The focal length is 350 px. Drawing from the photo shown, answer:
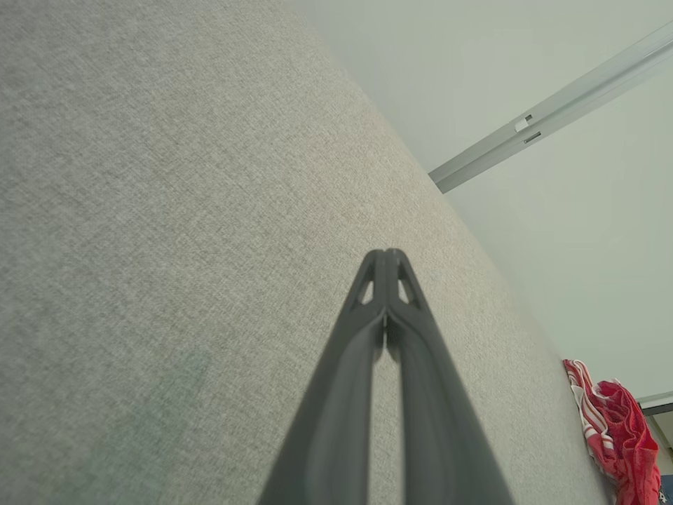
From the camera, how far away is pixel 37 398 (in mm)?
110

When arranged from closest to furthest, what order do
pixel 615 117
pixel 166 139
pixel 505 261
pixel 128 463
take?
pixel 128 463 → pixel 166 139 → pixel 615 117 → pixel 505 261

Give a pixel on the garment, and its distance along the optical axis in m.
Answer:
(616, 427), 0.405 m

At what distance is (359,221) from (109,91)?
15.7cm

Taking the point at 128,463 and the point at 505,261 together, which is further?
the point at 505,261

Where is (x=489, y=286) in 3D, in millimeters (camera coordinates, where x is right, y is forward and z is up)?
(186, 398, -41)

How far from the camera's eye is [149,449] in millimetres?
124

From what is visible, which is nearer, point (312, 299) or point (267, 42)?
point (312, 299)

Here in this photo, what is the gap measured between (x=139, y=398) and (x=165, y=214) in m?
0.072

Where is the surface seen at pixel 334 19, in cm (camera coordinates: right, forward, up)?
(-0.2, 60.1, 41.8)

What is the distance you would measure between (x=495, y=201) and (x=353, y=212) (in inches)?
24.13

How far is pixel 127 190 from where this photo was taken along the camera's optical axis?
0.147 m

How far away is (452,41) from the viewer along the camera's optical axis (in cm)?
56.4

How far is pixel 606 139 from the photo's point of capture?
23.16 inches

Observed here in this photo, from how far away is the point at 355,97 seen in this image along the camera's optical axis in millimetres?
345

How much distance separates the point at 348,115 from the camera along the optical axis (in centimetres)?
31.4

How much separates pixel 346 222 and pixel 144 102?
0.130m

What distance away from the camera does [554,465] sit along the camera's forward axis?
319mm
